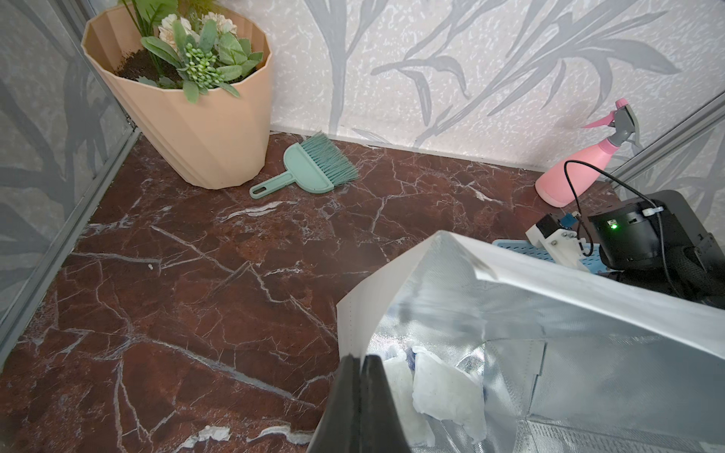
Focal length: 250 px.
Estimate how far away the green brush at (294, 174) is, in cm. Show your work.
Real size: about 18.9 cm
Opposite edges: (250, 195), (342, 153)
Size in pixels = sqrt((342 - 250)^2 + (195 - 153)^2) = 101 px
Distance = focal length * real size / size in pixels = 250 * 18.9 / 101 = 46.8 cm
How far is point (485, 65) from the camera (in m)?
0.484
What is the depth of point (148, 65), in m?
0.344
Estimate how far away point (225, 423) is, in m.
0.281
